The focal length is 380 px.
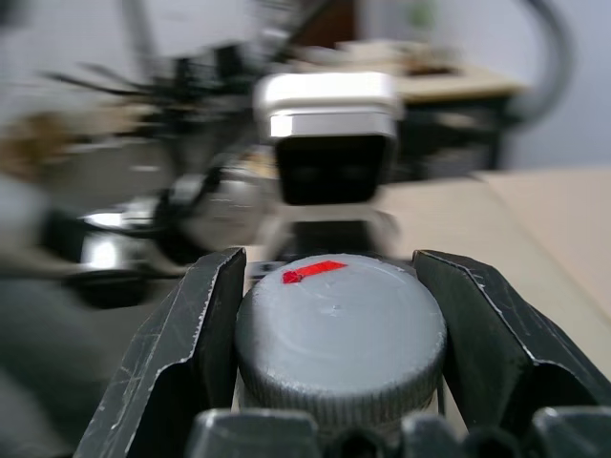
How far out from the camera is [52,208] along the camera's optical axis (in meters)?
0.296

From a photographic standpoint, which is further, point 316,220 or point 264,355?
point 316,220

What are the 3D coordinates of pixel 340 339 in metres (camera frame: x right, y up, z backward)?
(0.008, -0.023, -0.077)

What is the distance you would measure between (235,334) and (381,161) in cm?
8.6

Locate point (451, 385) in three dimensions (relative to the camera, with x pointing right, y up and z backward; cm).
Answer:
(3.2, -3.3, -7.9)

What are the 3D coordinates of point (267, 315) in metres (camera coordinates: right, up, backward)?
(-0.007, -0.019, -0.083)

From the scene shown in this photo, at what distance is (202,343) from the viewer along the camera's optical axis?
62mm

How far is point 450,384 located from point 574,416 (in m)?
0.026

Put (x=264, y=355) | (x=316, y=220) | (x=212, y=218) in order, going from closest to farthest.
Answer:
(x=264, y=355)
(x=316, y=220)
(x=212, y=218)

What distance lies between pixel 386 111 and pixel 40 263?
0.277 m

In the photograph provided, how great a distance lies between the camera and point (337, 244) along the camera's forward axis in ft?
0.528

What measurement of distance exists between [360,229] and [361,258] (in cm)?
6.3

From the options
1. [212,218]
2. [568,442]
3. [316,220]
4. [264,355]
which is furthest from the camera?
[212,218]

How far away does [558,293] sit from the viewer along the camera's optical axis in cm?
39.4

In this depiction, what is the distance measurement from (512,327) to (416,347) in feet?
0.064

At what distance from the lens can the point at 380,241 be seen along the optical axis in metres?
0.163

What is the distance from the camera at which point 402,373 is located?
0.071 m

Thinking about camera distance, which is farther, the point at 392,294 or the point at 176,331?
the point at 392,294

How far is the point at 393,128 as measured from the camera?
13.0 cm

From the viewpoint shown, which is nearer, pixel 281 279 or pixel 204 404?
pixel 204 404

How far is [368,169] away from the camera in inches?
5.58

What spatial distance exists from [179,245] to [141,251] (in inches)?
1.09

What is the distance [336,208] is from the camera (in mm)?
164
